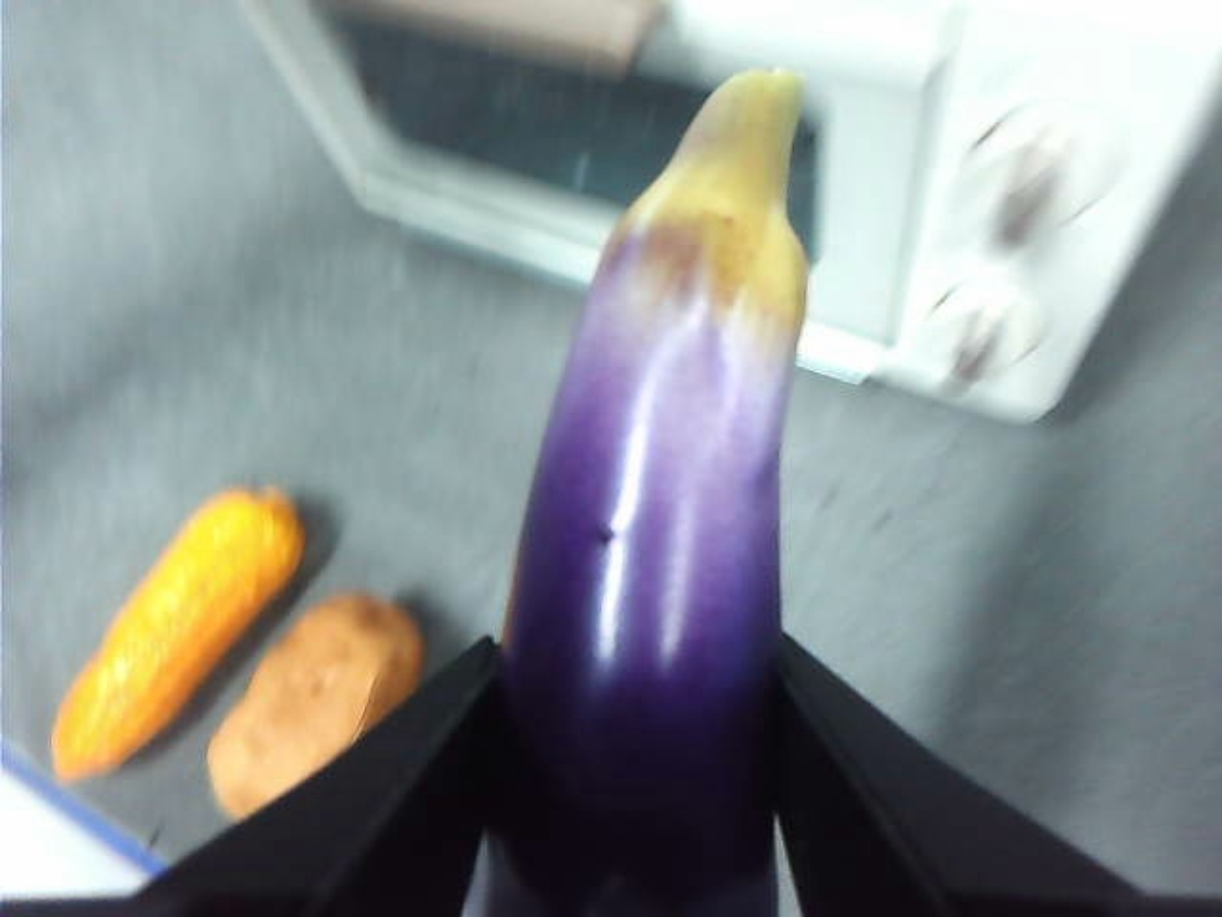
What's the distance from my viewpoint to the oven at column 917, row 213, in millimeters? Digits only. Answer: 285
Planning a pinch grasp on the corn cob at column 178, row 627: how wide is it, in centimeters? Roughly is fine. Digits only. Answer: 5
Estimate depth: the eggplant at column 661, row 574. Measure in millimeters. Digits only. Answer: 92
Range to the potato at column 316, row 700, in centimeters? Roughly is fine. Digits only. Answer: 32
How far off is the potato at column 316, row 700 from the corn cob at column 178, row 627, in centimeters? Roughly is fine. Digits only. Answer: 8
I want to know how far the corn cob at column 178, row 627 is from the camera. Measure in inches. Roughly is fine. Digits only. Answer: 14
